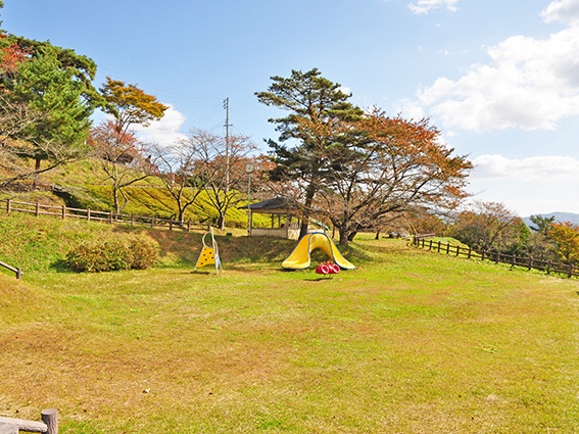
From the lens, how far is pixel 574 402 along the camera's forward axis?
5.86 m

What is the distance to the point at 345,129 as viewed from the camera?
2585 cm

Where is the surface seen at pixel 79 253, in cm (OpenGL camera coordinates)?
(-1048, -183, -1804)

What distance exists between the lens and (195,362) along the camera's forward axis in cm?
753

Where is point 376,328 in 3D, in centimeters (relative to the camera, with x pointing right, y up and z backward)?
(239, -307, -1022)

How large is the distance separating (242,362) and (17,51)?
41210mm

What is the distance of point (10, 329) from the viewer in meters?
8.95

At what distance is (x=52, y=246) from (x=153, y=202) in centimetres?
1588

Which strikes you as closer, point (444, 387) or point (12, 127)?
point (444, 387)

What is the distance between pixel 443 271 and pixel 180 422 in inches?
775

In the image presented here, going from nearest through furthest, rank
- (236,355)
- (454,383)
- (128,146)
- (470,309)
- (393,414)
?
(393,414), (454,383), (236,355), (470,309), (128,146)

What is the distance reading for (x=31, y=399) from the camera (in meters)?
5.64

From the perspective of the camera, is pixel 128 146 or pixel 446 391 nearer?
pixel 446 391

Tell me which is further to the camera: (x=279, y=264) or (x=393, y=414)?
(x=279, y=264)

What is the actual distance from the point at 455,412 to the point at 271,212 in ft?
84.3

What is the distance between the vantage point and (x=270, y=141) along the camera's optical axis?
91.0ft

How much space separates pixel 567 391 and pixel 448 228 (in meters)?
48.9

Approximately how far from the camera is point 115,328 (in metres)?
9.77

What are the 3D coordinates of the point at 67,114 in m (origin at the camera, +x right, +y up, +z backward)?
(-14.75, 6.80, -24.08)

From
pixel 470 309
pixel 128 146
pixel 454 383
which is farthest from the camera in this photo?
pixel 128 146

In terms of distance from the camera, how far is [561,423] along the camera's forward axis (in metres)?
5.29

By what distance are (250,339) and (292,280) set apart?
31.0 feet

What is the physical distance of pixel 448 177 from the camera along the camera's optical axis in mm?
25647
